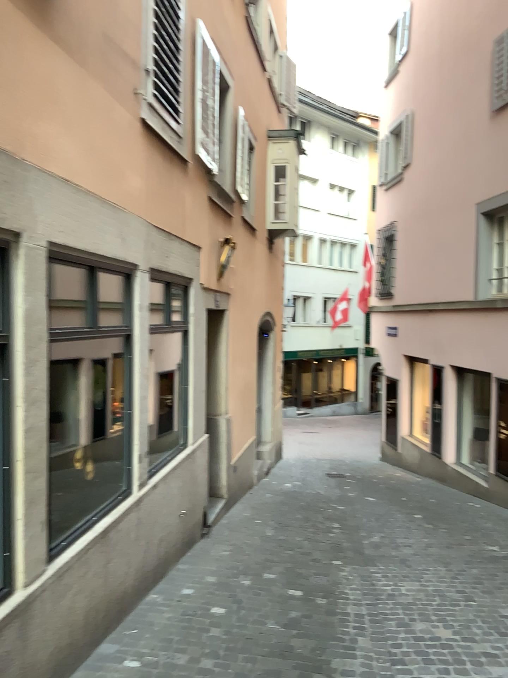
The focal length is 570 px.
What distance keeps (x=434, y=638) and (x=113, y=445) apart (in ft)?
8.18

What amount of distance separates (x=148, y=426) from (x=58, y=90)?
250 cm

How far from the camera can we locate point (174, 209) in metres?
4.78

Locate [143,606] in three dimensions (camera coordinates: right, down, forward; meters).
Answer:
(-0.80, 1.92, 4.05)

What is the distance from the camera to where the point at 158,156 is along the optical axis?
14.6ft

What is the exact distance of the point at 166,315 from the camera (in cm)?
477

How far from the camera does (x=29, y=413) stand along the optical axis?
2.69 m

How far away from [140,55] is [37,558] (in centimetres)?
333

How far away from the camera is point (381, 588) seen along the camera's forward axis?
14.9 feet

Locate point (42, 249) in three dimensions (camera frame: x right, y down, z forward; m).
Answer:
(-1.04, -0.43, 2.77)

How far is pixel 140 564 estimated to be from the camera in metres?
4.15

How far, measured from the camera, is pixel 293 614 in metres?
4.05

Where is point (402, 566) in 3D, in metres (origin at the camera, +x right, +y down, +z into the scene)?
(1.29, 2.02, 4.99)

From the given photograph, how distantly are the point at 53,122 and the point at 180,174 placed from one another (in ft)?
6.92

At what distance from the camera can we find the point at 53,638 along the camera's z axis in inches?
114

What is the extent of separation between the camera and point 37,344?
2.71 meters

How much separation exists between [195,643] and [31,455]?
1.74 metres

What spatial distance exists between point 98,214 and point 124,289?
70 centimetres
